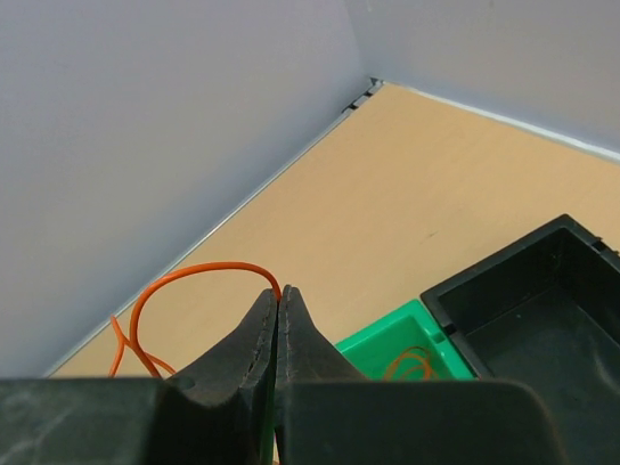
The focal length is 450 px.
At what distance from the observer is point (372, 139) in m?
0.556

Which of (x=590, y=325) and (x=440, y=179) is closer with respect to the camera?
(x=590, y=325)

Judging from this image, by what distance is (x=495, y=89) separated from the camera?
485 mm

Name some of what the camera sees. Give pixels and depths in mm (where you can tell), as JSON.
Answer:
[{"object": "orange cable", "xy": [190, 272]}, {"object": "black bin", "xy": [546, 317], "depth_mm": 345}, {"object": "green bin", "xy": [392, 340], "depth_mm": 322}]

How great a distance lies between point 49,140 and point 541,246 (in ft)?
1.510

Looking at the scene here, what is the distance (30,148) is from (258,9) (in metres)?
0.288

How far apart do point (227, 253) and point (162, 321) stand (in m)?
0.106

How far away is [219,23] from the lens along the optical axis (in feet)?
1.621

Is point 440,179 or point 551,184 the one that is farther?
point 440,179

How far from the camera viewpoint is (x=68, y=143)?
0.464 m

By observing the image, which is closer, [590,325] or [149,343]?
[590,325]

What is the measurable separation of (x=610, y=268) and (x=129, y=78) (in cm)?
45.8

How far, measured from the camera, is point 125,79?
0.466 m

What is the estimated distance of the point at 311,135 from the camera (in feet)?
2.084

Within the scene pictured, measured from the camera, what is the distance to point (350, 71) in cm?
62.5

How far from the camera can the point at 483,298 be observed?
32.5 cm

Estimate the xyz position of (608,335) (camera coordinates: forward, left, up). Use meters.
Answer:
(0.323, -0.212, -0.074)

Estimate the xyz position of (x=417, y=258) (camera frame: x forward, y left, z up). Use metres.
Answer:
(0.429, -0.102, -0.024)
